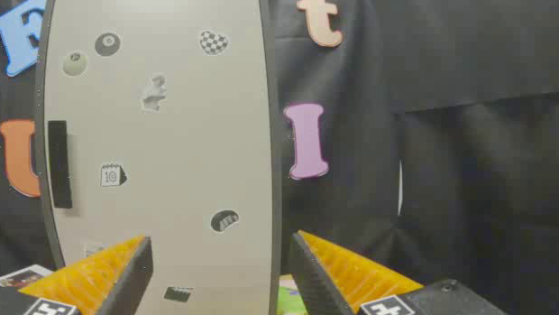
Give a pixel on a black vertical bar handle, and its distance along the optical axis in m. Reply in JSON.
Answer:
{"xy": [59, 163], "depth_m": 0.334}

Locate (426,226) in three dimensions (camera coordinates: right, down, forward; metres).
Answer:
(0.600, 0.319, 1.048)

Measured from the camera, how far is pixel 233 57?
1.395ft

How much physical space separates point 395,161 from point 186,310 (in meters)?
1.014

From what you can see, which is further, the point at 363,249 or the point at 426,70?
the point at 363,249

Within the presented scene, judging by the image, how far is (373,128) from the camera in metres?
1.190

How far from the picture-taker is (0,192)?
71.3 cm

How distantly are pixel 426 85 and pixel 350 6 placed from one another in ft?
1.856

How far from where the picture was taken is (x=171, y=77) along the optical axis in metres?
0.398

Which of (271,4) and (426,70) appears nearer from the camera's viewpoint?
(426,70)

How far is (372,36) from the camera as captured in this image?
3.742ft

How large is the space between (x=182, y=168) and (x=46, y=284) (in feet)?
1.137

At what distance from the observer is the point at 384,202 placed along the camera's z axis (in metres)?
1.213

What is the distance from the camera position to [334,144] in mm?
1255

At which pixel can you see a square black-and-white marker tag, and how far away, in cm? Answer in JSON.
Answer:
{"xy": [49, 313], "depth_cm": 5.8}

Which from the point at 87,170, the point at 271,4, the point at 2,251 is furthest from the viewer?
the point at 271,4

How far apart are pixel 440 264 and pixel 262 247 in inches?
36.15

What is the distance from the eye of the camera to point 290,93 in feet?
3.899

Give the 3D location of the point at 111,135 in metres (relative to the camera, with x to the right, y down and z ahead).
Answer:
(-0.240, -0.033, 0.376)
